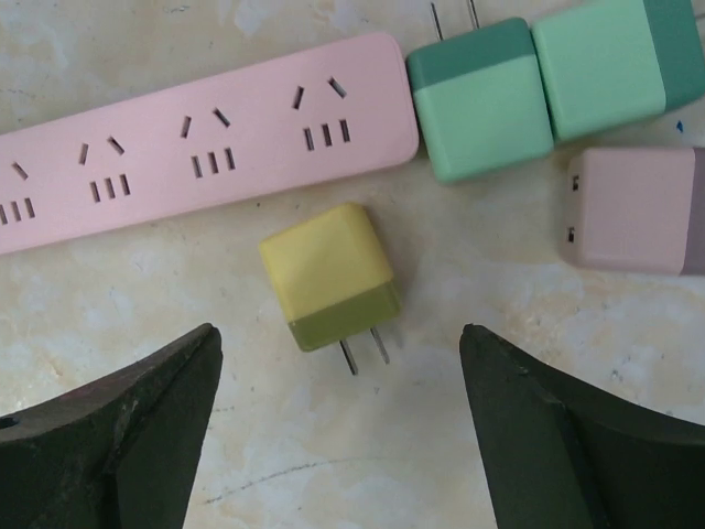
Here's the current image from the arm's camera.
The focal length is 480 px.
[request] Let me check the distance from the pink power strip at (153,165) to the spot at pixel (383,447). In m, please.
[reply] 0.143 m
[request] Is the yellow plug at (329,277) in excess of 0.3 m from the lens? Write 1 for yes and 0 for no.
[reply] 0
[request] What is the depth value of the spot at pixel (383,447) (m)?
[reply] 0.198 m
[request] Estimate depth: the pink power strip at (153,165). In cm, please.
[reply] 17.3 cm
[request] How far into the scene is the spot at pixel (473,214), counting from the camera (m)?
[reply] 0.184 m
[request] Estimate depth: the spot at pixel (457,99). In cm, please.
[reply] 15.5 cm
